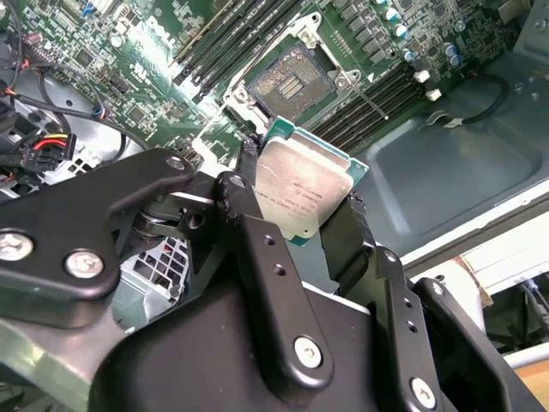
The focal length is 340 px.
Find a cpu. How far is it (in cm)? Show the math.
Location: (304, 193)
Edges: (257, 160), (336, 208)
Apparent span = sqrt((336 - 257)^2 + (208 - 160)^2) = 92 px
Real span ≈ 4.1 cm
Distance from the camera = focal length * real span / apparent span = 340 * 4.1 / 92 = 15.2 cm
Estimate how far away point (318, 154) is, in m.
0.146
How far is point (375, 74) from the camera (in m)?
0.282
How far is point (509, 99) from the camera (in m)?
0.235
